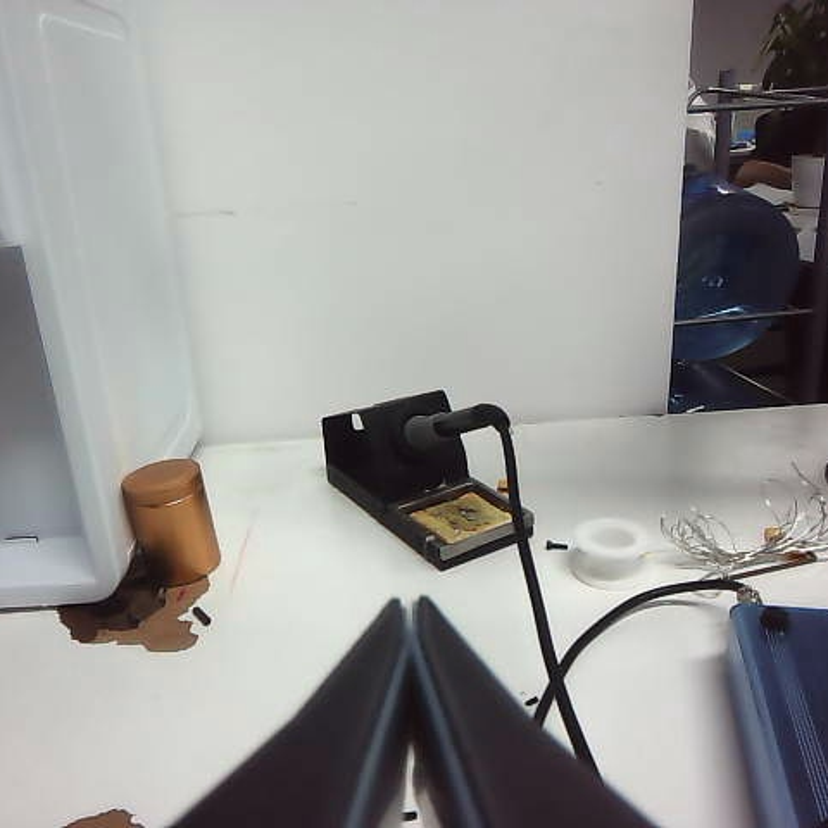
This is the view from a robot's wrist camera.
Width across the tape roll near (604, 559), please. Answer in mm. 40 mm
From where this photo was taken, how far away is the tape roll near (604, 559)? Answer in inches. 18.6 in
